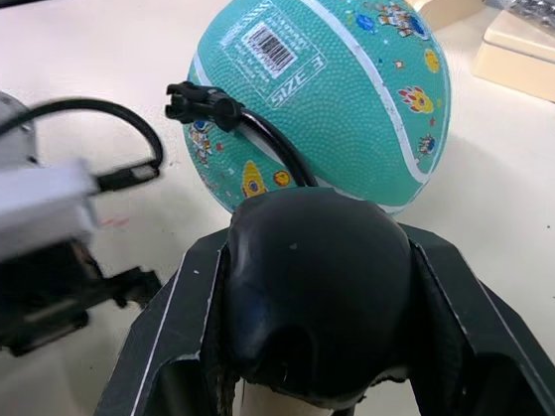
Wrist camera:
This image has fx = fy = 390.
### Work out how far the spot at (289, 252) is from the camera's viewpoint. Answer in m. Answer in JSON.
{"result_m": 0.067}

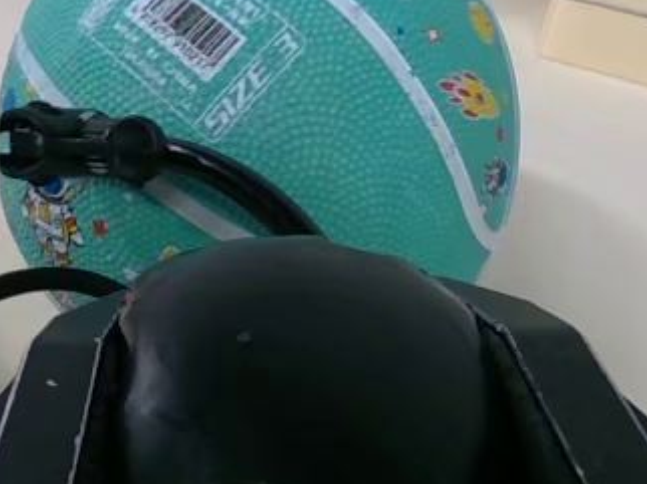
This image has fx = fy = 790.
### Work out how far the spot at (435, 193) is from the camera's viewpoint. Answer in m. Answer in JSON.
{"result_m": 0.241}

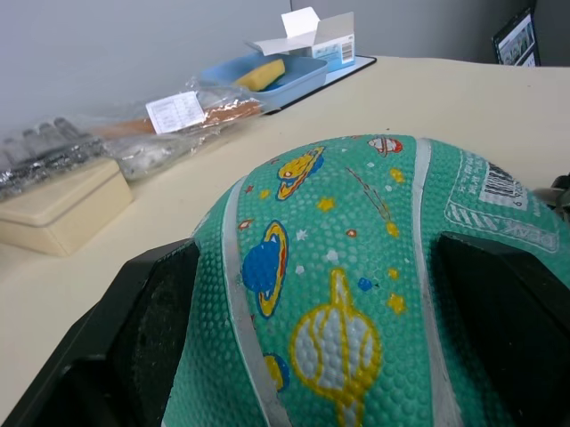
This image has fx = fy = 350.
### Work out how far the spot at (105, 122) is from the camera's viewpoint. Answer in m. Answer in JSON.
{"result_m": 0.493}

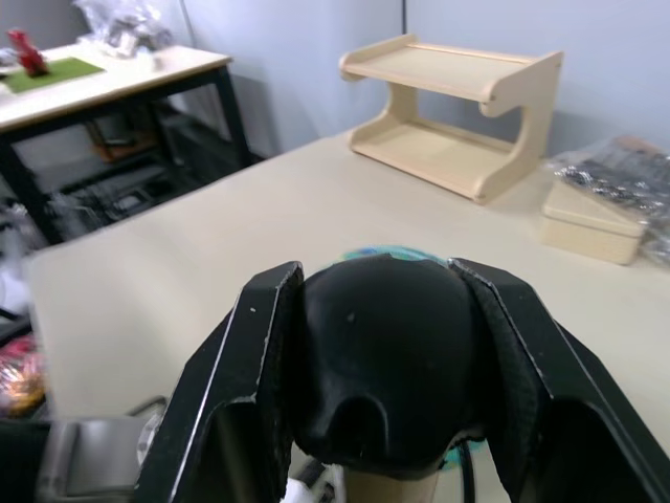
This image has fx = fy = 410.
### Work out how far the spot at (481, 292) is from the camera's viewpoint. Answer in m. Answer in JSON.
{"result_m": 0.079}

